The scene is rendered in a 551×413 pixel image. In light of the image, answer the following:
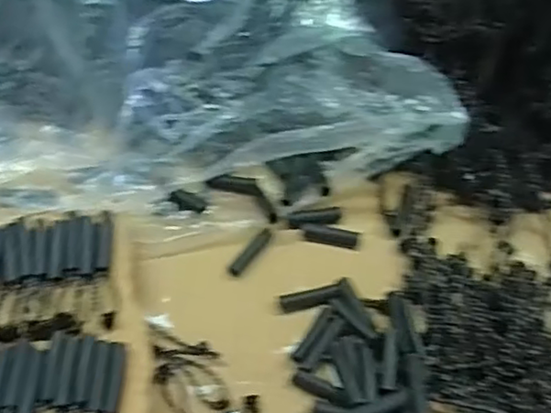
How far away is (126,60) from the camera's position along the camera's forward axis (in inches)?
15.00

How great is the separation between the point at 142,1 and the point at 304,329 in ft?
0.709

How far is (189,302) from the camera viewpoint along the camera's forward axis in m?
0.376

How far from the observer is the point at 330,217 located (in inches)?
16.14

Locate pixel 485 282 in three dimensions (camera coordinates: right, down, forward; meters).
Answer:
(0.127, 0.047, 0.385)

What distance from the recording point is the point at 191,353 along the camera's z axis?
35.3cm

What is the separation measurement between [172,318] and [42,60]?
7.08 inches

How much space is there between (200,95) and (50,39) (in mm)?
97

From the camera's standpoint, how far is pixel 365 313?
373mm

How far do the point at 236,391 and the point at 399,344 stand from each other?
96 millimetres

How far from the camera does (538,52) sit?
1.408ft

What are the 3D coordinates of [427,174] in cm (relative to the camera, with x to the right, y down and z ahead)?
(10.1, -2.0, 42.7)

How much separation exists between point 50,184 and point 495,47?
299 mm

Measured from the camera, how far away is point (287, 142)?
1.263ft

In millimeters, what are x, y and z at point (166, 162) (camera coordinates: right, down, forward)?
(-69, -27, 397)

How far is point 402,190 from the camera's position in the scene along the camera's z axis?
0.423m

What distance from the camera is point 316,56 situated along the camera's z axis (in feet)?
1.357

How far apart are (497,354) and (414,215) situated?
0.105 m
